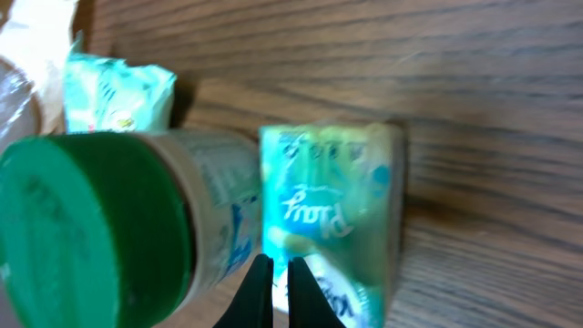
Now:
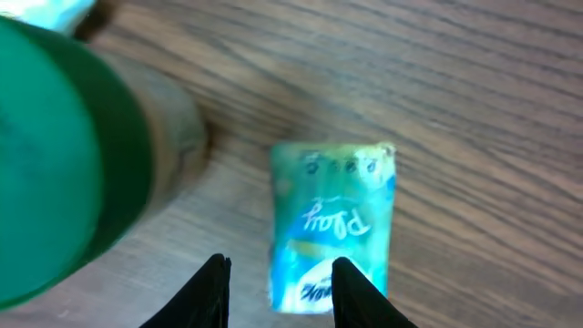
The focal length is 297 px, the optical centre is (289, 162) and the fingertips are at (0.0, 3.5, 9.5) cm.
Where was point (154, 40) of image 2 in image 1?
[224, 103]
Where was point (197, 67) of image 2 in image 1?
[260, 117]
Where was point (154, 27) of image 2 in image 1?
[224, 92]
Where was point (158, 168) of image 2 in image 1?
[197, 231]
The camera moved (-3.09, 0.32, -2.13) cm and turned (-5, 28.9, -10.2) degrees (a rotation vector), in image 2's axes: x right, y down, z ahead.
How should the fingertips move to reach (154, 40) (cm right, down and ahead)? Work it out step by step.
Same point in image 1: (224, 103)
Lens distortion: small
With the camera's turn undone = (224, 103) rotated by (5, -28.9, 10.2) degrees = (45, 23)
Disparity in x = 45 − 154 = -109 px
Pixels from centre = 45 − 289 = -244 px
Depth = (focal length × move right − pixels from centre × move ahead) ÷ disparity = (297 × (-3.09) − (-244) × (-2.13)) ÷ (-109) = (-917.73 − 519.72) ÷ (-109) = -1437.45 ÷ (-109) = 13.2 cm
Right of the camera = (x − centre x) × depth ÷ focal length = (154 − 289) × 13.2 ÷ 297 = -6.0 cm
Down from the camera = (y − centre y) × depth ÷ focal length = (40 − 162) × 13.2 ÷ 297 = -5.4 cm
Offset = (right, down, depth) − fingertips = (-6.0, -5.4, 13.2) − (0.0, 3.5, 9.5) = (-6.0, -8.9, 3.7) cm
Would closing now pinch that exact spot? no
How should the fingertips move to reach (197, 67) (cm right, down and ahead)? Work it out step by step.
Same point in image 1: (260, 117)
Lens distortion: small
With the camera's turn undone = (260, 117) rotated by (5, -28.9, 10.2) degrees = (98, 57)
Disparity in x = 98 − 197 = -99 px
Pixels from centre = 98 − 289 = -191 px
Depth = (focal length × move right − pixels from centre × move ahead) ÷ disparity = (297 × (-3.09) − (-191) × (-2.13)) ÷ (-99) = (-917.73 − 406.83) ÷ (-99) = -1324.56 ÷ (-99) = 13.4 cm
Right of the camera = (x − centre x) × depth ÷ focal length = (197 − 289) × 13.4 ÷ 297 = -4.2 cm
Down from the camera = (y − centre y) × depth ÷ focal length = (67 − 162) × 13.4 ÷ 297 = -4.3 cm
Offset = (right, down, depth) − fingertips = (-4.2, -4.3, 13.4) − (0.0, 3.5, 9.5) = (-4.2, -7.8, 3.9) cm
Would closing now pinch that exact spot? no
